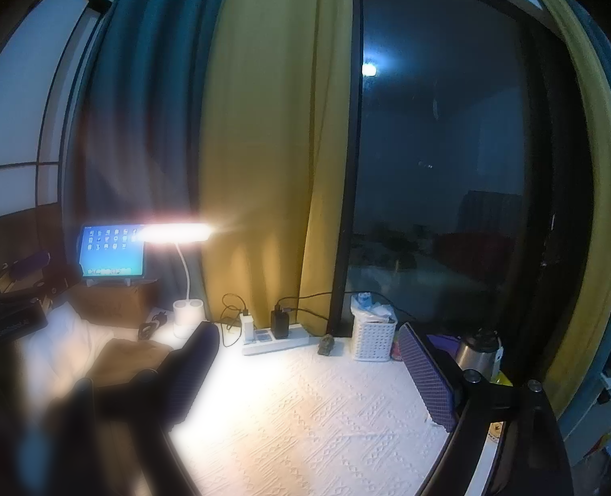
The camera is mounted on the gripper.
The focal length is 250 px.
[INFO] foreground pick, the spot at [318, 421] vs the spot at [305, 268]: spot at [318, 421]
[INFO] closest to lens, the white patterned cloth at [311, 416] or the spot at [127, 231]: white patterned cloth at [311, 416]
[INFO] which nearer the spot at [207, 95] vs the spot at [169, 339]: spot at [207, 95]
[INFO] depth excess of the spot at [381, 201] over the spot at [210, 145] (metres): 0.109
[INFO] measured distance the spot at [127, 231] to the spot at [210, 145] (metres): 0.372
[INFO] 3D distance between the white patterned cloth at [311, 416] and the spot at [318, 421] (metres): 0.018
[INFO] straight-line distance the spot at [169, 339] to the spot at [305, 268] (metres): 0.422
